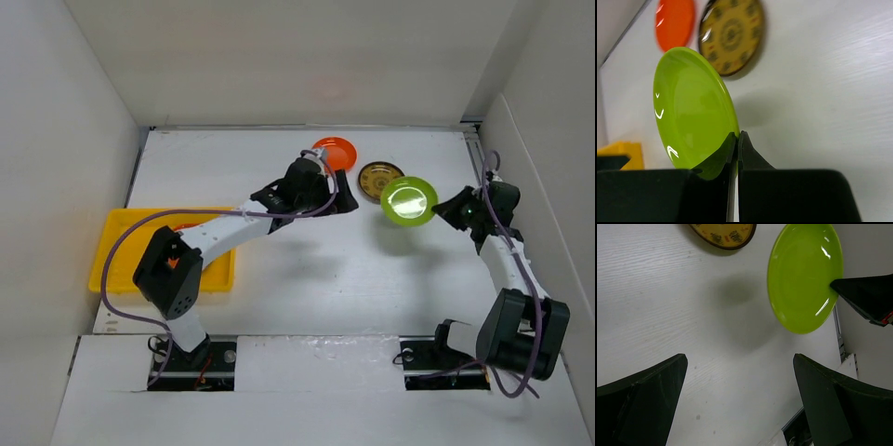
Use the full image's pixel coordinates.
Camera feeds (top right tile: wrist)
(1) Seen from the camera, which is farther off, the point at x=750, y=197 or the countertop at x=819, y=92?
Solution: The countertop at x=819, y=92
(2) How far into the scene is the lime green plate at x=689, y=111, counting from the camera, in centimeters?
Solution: 20 cm
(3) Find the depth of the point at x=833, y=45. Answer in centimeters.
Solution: 22 cm
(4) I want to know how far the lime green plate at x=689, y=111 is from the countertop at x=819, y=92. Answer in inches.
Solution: 6 in
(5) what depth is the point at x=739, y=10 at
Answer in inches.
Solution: 12 in
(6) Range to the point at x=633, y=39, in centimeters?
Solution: 57 cm
